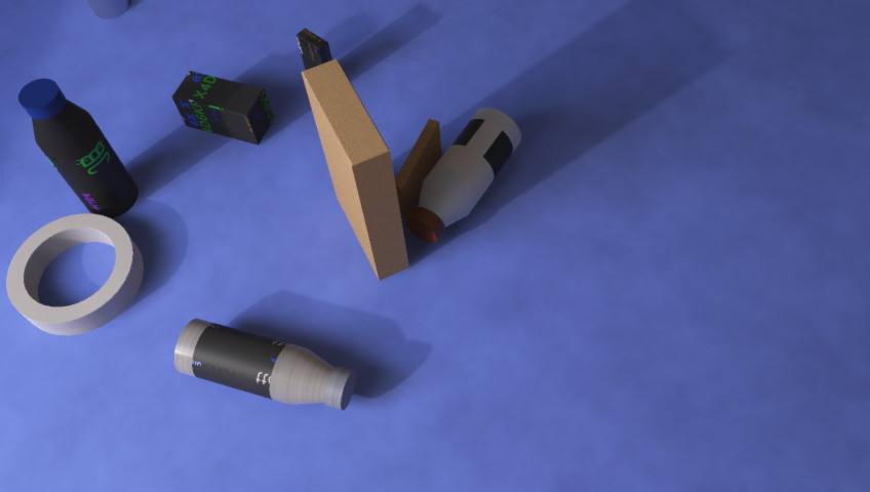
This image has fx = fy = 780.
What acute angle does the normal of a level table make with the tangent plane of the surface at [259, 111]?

Approximately 0 degrees.

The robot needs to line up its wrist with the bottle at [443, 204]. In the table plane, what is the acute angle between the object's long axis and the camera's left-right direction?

Approximately 58 degrees.

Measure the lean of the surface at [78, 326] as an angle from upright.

Approximately 0 degrees.

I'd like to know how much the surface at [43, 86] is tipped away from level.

Approximately 0 degrees.

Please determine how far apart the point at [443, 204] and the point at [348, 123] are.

Approximately 135 mm.

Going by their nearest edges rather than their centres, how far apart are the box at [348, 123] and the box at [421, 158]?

Approximately 11 mm.

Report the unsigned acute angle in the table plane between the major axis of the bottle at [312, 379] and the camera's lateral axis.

Approximately 17 degrees.

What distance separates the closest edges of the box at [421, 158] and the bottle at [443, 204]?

Approximately 5 mm.

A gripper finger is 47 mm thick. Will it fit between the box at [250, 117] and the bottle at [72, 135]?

Yes.

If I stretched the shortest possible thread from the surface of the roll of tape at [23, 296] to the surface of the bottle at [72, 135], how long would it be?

Approximately 10 mm.

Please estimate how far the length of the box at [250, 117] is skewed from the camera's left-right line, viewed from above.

Approximately 20 degrees.

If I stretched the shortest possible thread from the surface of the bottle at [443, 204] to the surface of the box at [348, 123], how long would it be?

Approximately 12 mm.

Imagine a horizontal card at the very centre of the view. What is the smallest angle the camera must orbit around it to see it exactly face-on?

Approximately 31 degrees.

